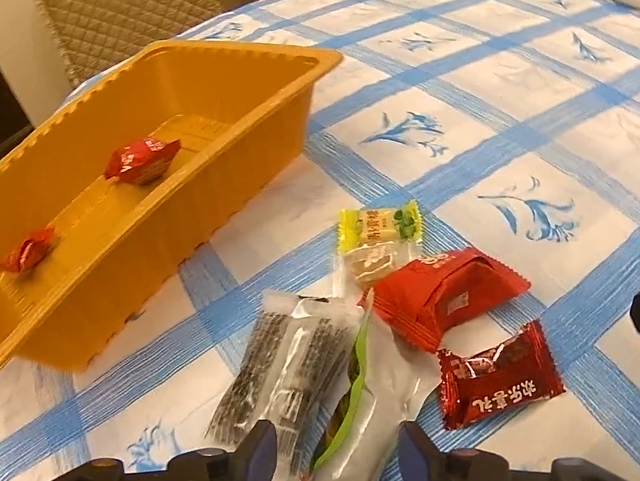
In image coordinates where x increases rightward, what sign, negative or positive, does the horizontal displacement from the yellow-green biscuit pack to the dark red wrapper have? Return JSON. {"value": "positive"}
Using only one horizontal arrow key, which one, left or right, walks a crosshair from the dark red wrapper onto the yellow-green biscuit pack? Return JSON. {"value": "left"}
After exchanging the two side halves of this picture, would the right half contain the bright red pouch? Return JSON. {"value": "no"}
